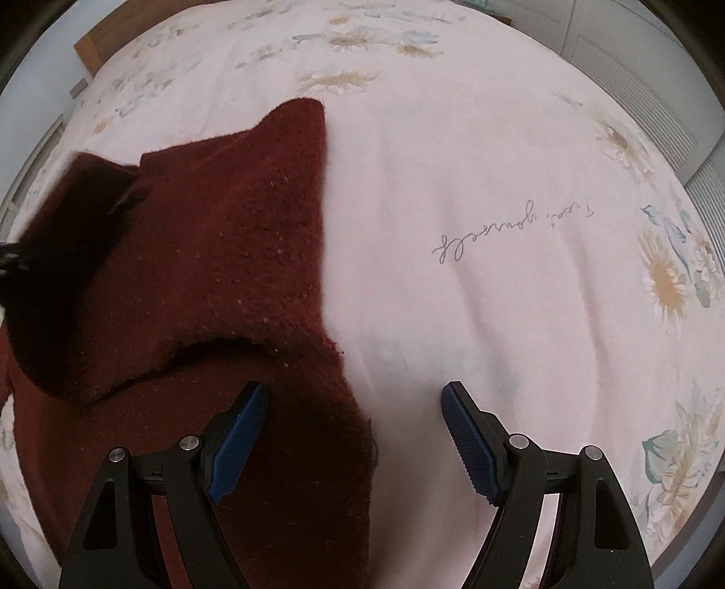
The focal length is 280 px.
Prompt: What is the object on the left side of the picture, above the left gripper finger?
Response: A dark red cloth.

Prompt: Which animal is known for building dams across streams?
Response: The beaver.

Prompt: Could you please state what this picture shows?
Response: The picture shows a black two-fingered gripper positioned over a floral-patterned pale surface with a dark red cloth lying on its left side.

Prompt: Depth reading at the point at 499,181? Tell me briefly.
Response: Estimated at 15.3 centimetres.

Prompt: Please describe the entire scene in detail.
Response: A dark red cloth lies partly folded on a pale pink surface decorated with floral patterns and some upside-down cursive writing. Two black gripper fingers with blue inner pads extend from the bottom edge, and another dark, blurry object appears at the left edge. Pale slatted or panelled surfaces are visible in the upper corners.

